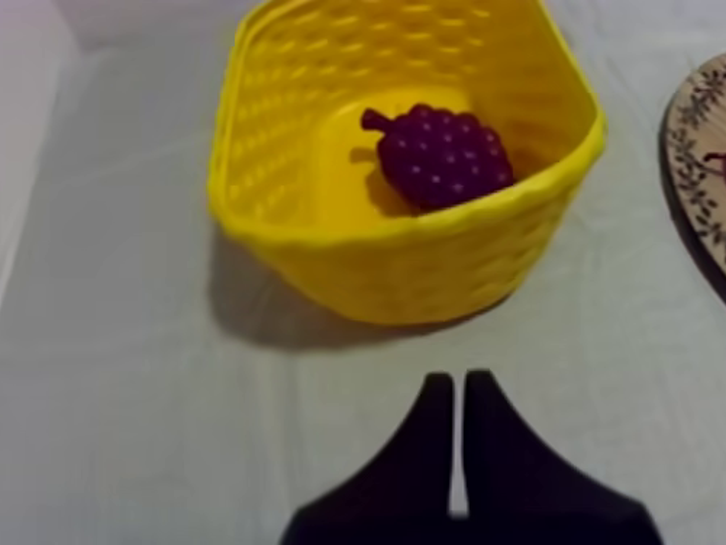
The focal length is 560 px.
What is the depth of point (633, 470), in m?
0.27
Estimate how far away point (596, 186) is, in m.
0.37
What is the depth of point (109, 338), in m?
0.34
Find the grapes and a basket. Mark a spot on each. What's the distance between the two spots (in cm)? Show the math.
Grapes: at (442, 157), depth: about 32.7 cm
Basket: at (390, 268), depth: about 24.8 cm
Difference across the image: about 7.1 cm
Depth difference = 32.7 - 24.8 = 7.9 cm
Total distance = sqrt(difference across the image^2 + depth difference^2) = sqrt(7.1^2 + 7.9^2) = 10.6 cm
